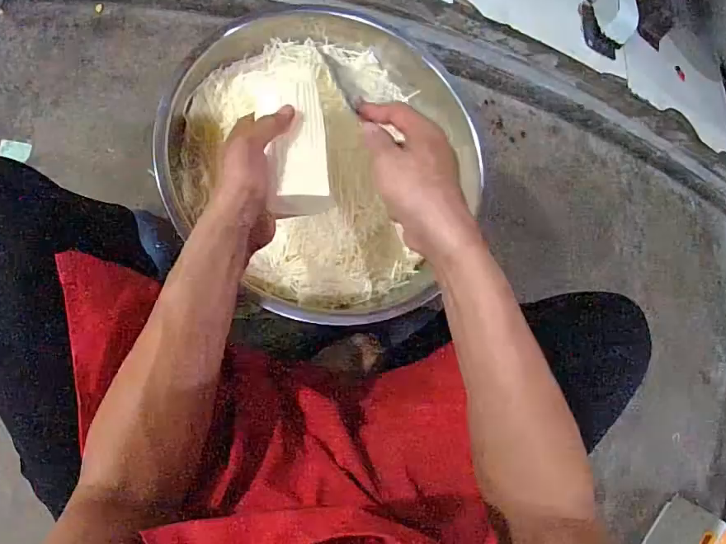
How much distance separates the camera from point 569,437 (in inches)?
14.23

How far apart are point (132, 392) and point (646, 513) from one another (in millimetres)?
1326

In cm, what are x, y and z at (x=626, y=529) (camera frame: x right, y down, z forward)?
(74.7, 62.5, 109.3)

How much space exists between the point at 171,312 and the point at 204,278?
3.9 cm

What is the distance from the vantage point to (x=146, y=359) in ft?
1.183

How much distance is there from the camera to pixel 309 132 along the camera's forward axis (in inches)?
17.90

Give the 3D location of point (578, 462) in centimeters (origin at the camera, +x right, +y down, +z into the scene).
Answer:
(17.5, 13.7, 35.1)

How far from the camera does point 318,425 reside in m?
0.477

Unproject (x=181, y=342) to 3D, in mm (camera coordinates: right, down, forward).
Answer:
(-139, 54, 372)

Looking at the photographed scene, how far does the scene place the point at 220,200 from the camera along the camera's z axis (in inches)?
15.96

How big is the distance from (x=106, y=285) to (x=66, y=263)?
0.138ft

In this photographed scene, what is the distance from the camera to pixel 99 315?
0.367 m

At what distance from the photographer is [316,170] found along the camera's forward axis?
448mm

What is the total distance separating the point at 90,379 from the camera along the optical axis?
35.9 centimetres

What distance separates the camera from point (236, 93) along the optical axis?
21.82 inches
